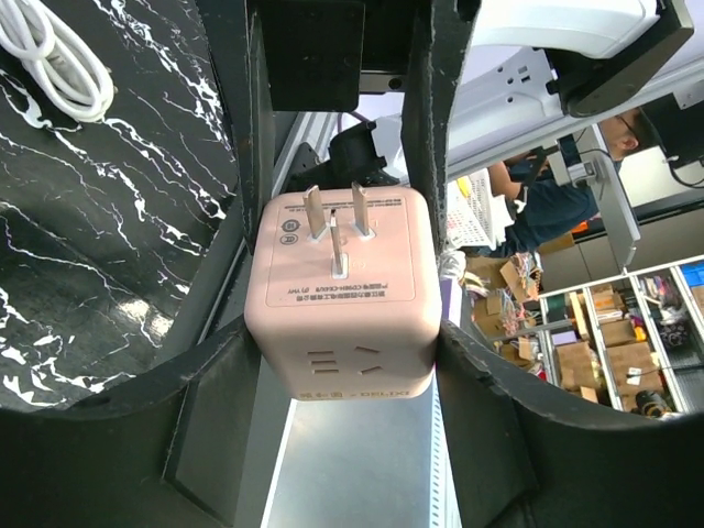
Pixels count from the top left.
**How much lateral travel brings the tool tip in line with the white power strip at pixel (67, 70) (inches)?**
left 8.8

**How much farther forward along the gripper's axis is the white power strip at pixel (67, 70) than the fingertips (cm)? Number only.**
25.1

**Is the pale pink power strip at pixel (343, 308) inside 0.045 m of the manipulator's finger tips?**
yep

